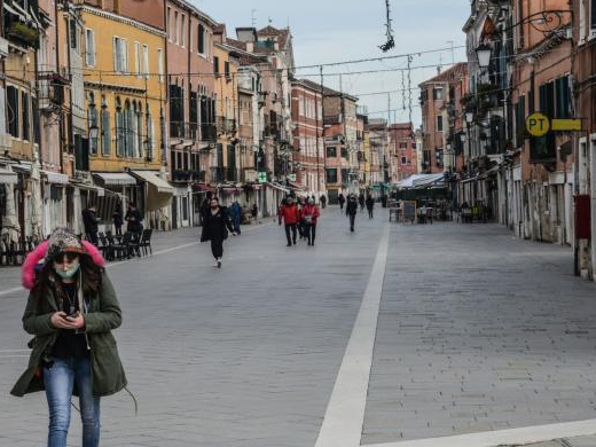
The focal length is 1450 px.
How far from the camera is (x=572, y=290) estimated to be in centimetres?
2423

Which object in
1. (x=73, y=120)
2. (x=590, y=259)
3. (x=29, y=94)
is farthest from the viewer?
(x=73, y=120)

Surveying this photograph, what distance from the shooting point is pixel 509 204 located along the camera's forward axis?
62.5 metres

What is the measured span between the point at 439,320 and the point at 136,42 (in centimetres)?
5473

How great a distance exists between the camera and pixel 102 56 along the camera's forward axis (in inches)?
2629

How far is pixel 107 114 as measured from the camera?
67115 millimetres

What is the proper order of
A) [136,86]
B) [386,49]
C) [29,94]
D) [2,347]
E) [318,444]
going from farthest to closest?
[136,86] > [29,94] > [386,49] > [2,347] > [318,444]

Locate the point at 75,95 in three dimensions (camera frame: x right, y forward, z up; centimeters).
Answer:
(-929, 6018, 532)

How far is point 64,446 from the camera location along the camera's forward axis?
7.83 m

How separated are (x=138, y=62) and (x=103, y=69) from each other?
18.6ft

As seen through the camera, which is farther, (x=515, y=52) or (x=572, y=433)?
(x=515, y=52)

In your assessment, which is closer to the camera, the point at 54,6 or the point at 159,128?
the point at 54,6

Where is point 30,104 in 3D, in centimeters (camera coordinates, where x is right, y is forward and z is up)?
(-906, 4884, 401)

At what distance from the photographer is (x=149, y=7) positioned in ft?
255

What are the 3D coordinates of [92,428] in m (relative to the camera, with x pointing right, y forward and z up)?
(-1.14, 8.03, -1.13)

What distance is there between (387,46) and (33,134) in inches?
1131

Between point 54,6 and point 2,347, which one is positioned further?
point 54,6

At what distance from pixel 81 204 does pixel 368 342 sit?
46463mm

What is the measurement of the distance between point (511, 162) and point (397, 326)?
41.2 metres

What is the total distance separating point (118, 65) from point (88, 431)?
62132mm

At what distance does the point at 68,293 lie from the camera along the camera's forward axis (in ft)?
26.0

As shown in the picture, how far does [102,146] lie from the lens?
218ft

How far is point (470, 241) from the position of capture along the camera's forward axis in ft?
155
